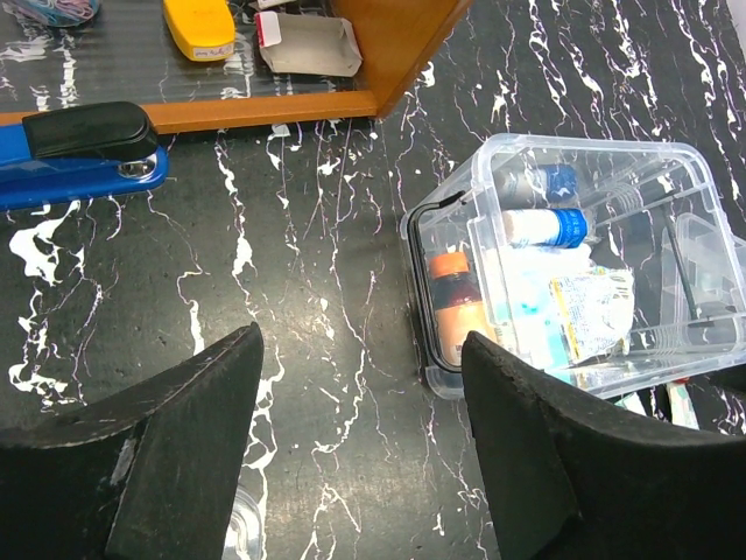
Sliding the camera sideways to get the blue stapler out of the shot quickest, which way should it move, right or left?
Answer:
right
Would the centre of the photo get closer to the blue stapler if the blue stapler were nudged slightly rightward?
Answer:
yes
